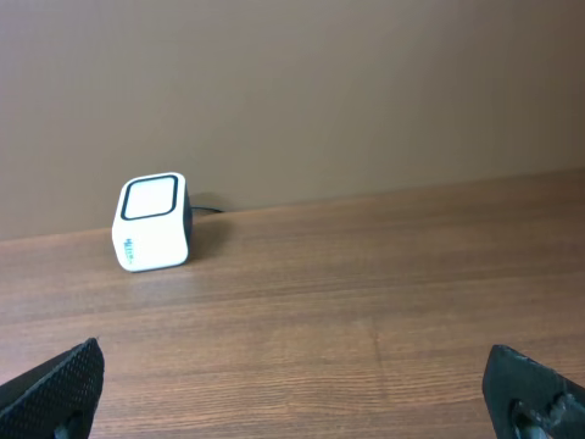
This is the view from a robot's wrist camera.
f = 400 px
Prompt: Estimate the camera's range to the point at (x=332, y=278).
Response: About 440 mm.

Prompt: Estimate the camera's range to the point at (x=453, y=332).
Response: About 344 mm.

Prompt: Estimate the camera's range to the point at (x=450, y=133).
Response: About 593 mm.

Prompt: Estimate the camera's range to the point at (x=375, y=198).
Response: About 617 mm.

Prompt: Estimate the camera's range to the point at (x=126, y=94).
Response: About 557 mm.

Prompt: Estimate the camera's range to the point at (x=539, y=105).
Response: About 576 mm.

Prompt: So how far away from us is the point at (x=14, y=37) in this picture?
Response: About 518 mm.

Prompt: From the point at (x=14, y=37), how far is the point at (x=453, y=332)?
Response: About 637 mm.

